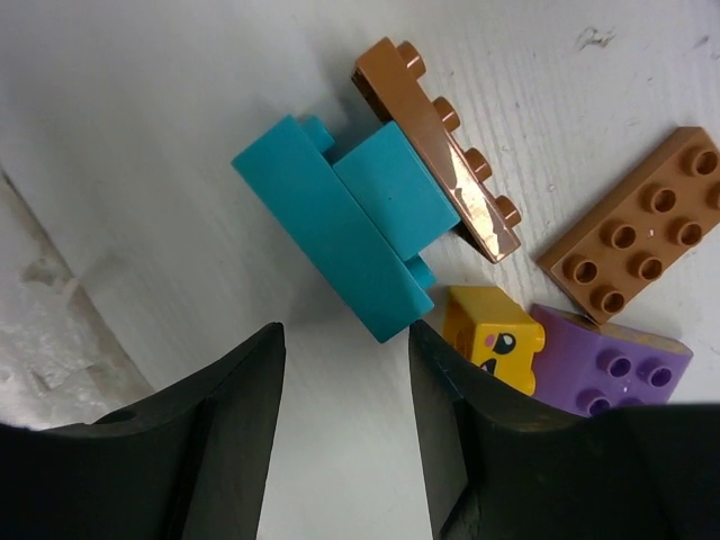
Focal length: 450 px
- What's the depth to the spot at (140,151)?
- Approx. 0.134 metres.
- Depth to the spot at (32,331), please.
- Approx. 0.148 metres.
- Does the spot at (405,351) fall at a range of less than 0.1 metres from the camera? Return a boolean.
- False
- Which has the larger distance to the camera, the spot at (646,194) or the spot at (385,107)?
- The spot at (646,194).
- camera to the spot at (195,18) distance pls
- Approx. 0.124 metres.
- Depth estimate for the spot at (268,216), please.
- Approx. 0.143 metres.
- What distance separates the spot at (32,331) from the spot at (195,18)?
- Approx. 0.114 metres.
